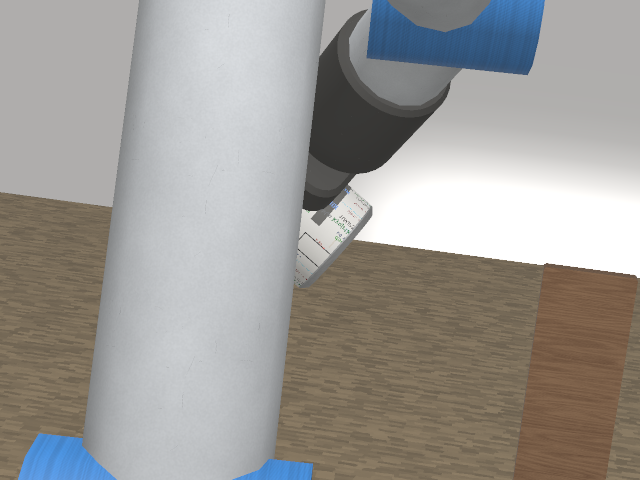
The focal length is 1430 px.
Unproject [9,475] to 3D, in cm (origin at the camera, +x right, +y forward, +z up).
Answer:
(-62.9, 289.3, -47.7)

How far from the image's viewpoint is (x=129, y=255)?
0.44m

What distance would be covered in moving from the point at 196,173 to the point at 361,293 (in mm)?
3937

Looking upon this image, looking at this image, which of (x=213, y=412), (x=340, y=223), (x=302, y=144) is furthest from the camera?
(x=340, y=223)

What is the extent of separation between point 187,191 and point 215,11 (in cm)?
5.7

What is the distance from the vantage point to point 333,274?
4532mm

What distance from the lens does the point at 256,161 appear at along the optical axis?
437mm

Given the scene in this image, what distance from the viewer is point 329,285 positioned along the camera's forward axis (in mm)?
4410

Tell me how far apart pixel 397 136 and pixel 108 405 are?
42.4 centimetres

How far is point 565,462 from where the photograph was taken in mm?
2705

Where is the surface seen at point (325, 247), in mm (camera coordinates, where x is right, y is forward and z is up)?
(4, 928, -5)

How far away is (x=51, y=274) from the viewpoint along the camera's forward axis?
166.72 inches

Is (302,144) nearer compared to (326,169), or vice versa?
(302,144)

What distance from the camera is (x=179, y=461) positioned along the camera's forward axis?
1.382 ft

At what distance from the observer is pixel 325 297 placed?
4.29 m

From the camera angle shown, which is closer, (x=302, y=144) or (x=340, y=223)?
(x=302, y=144)

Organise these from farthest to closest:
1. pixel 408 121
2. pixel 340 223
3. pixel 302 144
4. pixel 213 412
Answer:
pixel 340 223, pixel 408 121, pixel 302 144, pixel 213 412

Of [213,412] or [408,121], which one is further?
[408,121]

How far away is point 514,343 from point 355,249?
3.132ft

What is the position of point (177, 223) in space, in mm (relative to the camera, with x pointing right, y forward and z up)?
(-43, 431, 5)

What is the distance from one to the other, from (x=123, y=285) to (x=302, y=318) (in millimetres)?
3639

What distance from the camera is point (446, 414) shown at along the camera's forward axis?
3.46 m

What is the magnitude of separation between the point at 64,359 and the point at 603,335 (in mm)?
1490
